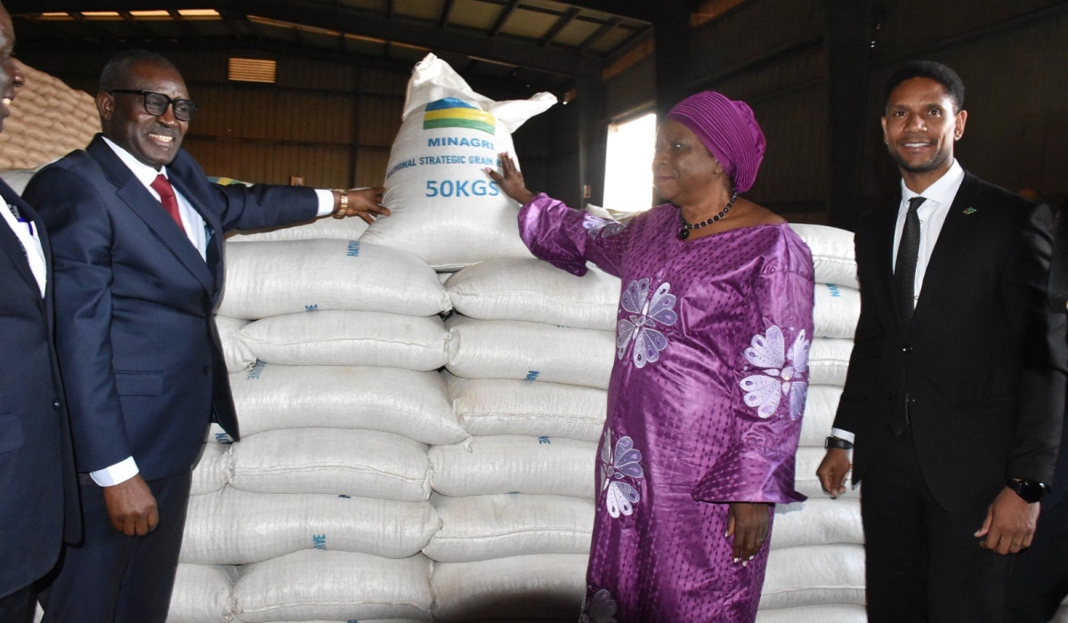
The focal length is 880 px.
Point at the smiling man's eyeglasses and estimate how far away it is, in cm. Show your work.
Pixel: (161, 104)
Edge pixels: (108, 91), (196, 113)
Size in the image = √((196 − 108)² + (113 − 91)²) = 91 px
Actual size ≈ 17.3 cm
Distance from the camera = focal length × actual size / size in the image = 880 × 17.3 / 91 = 167.3 cm
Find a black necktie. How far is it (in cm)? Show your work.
Pixel: (907, 299)
Edge pixels: (898, 436), (913, 197)
Size in the image = √((913 − 898)² + (436 − 197)²) = 239 px
Actual size ≈ 48.7 cm
Distance from the camera = focal length × actual size / size in the image = 880 × 48.7 / 239 = 179.3 cm
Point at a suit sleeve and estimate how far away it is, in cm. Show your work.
Pixel: (84, 313)
Edge pixels: (64, 170), (102, 467)
Size in the image = √((102 − 64)² + (467 − 170)²) = 299 px
Actual size ≈ 52.7 cm
Distance from the camera = focal length × actual size / size in the image = 880 × 52.7 / 299 = 155.1 cm
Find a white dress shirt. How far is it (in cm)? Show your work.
Pixel: (198, 243)
Edge pixels: (108, 483), (191, 204)
Size in the image = √((191 − 108)² + (483 − 204)²) = 291 px
Actual size ≈ 56.9 cm
Distance from the camera = focal length × actual size / size in the image = 880 × 56.9 / 291 = 172.1 cm
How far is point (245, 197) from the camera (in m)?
2.070
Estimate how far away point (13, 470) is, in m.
1.323
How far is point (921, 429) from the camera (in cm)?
173.7
